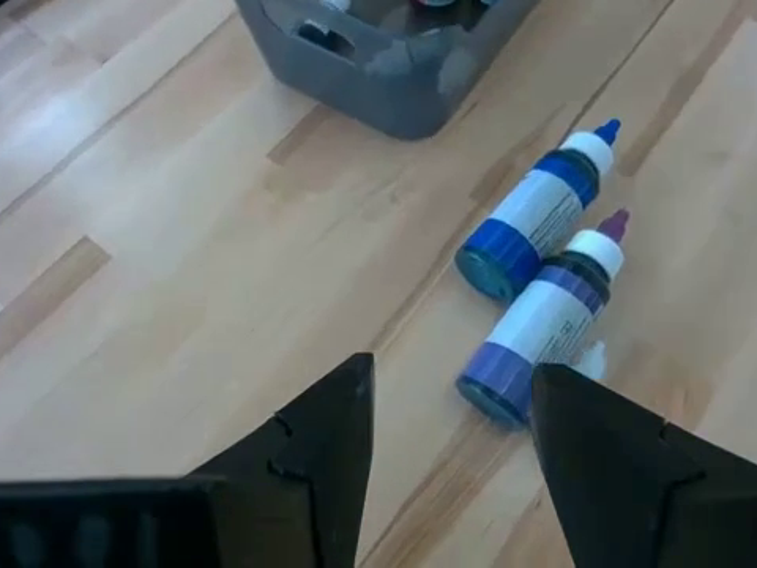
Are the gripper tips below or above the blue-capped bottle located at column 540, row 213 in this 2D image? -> Below
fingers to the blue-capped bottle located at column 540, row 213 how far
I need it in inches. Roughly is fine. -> 6 in
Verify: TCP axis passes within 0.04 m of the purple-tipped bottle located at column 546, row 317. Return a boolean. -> False
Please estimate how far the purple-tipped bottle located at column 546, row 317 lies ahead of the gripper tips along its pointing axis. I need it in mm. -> 109 mm
